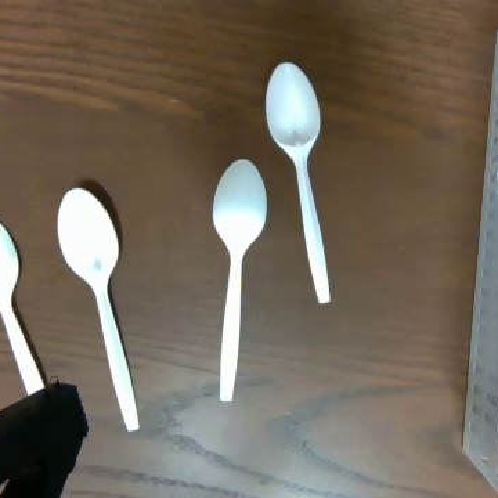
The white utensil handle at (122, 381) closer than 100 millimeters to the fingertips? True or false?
false
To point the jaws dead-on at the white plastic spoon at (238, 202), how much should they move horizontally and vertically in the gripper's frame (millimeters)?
The alignment correction needed for the white plastic spoon at (238, 202) in gripper coordinates is 33 millimeters to the left and 37 millimeters down.
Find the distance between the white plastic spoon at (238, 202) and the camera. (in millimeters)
315 millimeters from the camera.
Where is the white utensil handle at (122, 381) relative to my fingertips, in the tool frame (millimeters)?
It's 113 millimeters to the left, 145 millimeters down and 167 millimeters forward in the gripper's frame.
